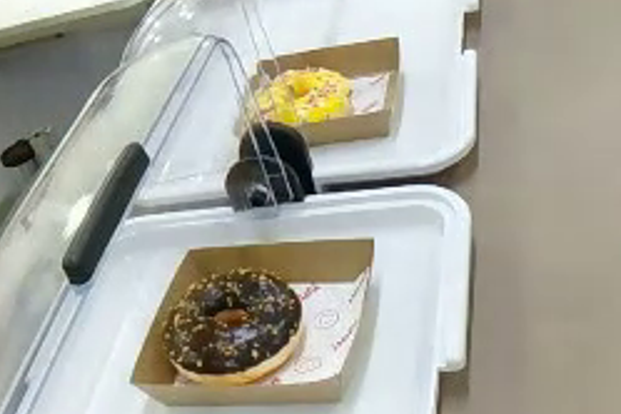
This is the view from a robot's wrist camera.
Please work out how wide the chocolate donut is. Answer in inches. Digits only.
=> 3.6
Need depth of the chocolate donut from the camera. Answer in inches. Digits only.
=> 22.5
